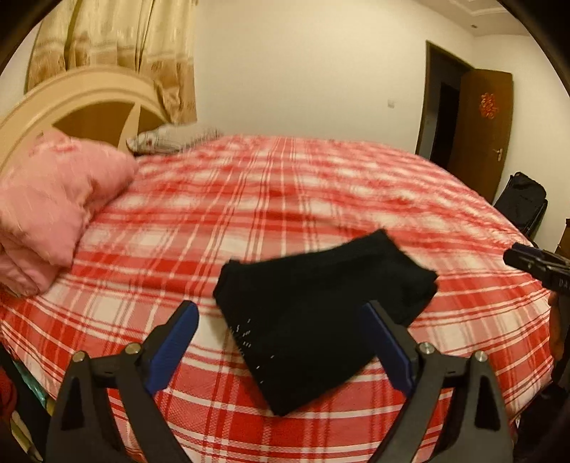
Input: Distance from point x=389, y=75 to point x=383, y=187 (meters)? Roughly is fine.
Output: 2.10 m
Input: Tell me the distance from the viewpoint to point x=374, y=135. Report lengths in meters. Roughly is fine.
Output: 2.04 m
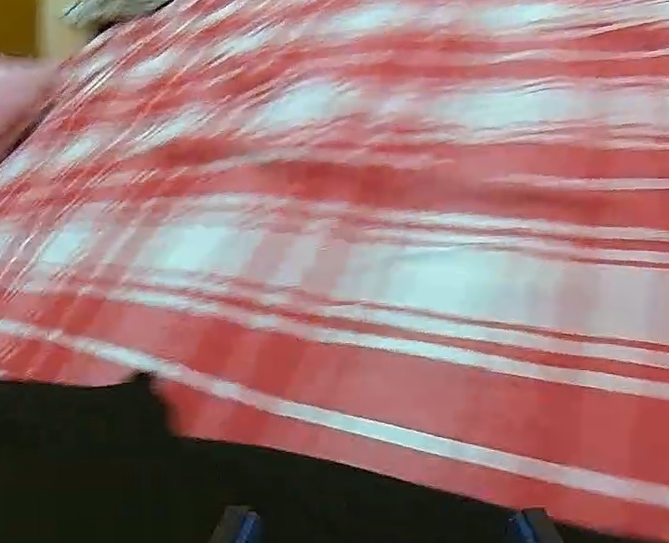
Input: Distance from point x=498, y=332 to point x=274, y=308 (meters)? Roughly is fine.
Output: 0.11 m
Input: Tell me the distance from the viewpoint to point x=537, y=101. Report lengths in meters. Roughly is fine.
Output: 0.34 m
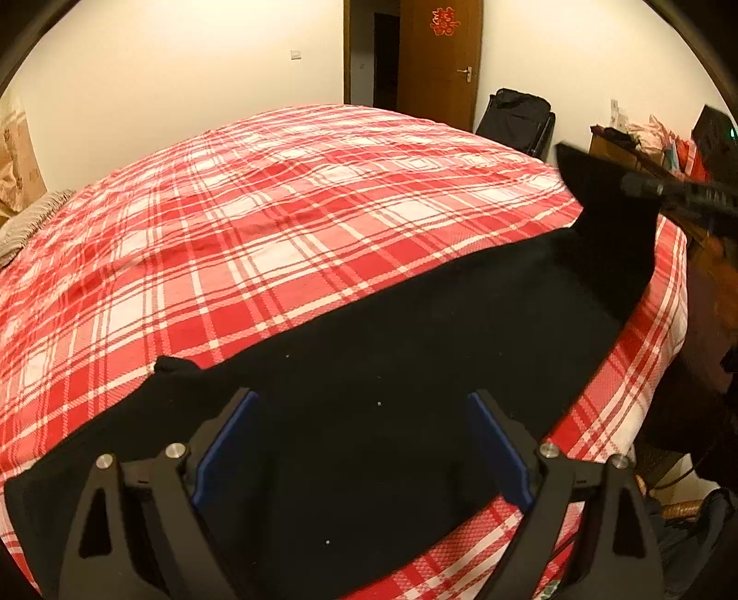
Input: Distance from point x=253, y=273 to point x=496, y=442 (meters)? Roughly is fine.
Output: 0.23 m
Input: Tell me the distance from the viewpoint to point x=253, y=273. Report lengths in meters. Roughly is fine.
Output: 0.24 m
